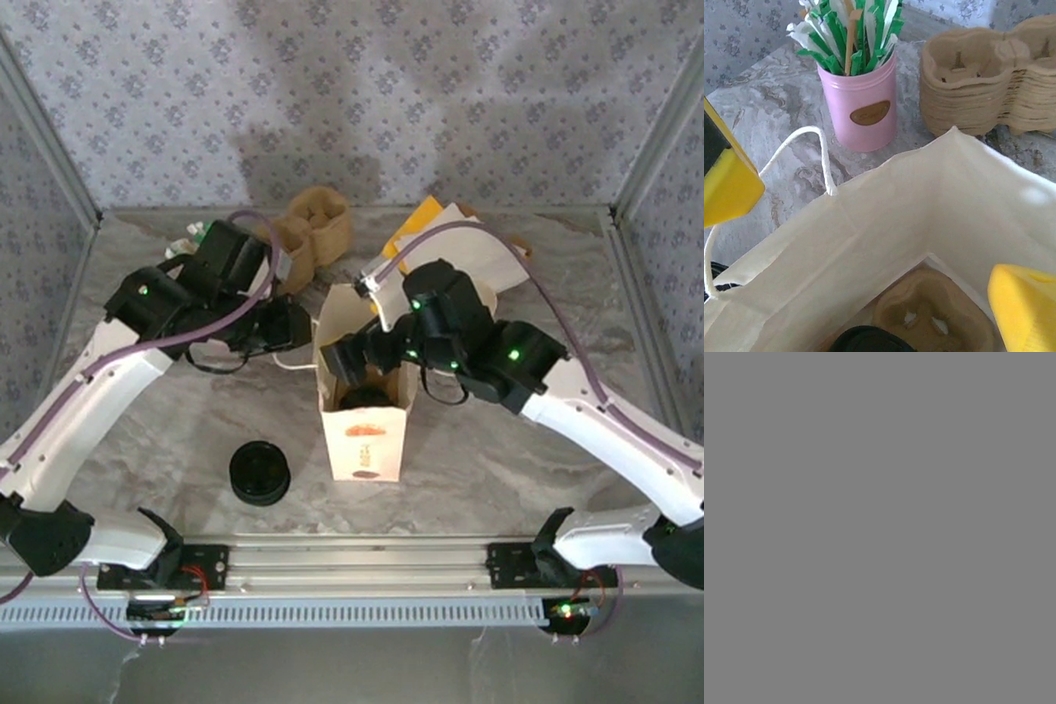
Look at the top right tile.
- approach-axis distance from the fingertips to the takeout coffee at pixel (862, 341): 90 mm
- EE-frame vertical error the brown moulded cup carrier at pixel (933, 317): down by 213 mm
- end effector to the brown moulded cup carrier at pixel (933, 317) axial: 154 mm
